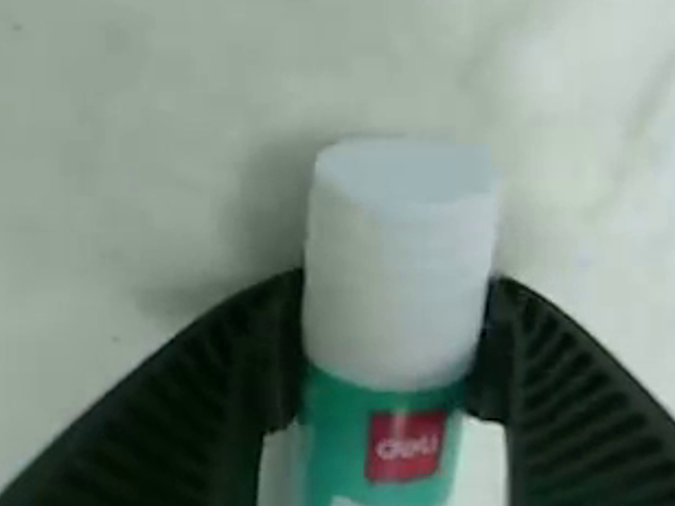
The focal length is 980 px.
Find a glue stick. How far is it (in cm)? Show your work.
Position in the image: (393, 294)
Endpoints: (304, 410), (459, 420)
Size in pixels = √((459 - 304)² + (420 - 410)²) = 155 px
True size ≈ 1.9 cm
Depth = focal length · true size / size in pixels = 980 · 1.9 / 155 = 12.0 cm
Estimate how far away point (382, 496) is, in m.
0.118
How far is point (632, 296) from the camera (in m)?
0.136
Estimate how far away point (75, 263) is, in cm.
13.2
